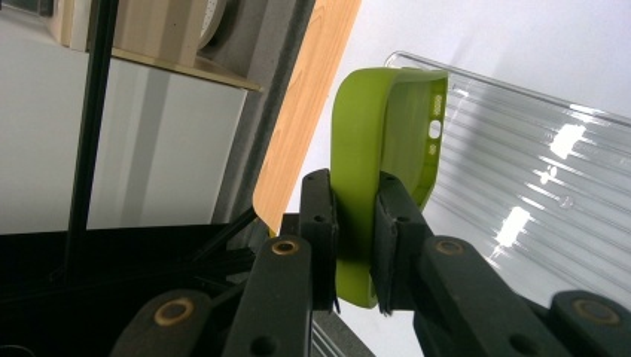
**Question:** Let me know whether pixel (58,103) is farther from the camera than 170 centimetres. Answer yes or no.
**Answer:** no

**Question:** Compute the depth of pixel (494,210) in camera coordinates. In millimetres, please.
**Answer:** 241 millimetres

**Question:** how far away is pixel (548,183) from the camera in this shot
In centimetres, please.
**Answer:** 21.8 centimetres

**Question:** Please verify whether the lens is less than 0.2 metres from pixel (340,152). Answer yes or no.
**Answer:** yes

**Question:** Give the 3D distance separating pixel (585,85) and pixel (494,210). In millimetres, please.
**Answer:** 100 millimetres

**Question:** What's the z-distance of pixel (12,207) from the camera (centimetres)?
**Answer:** 106.8 centimetres

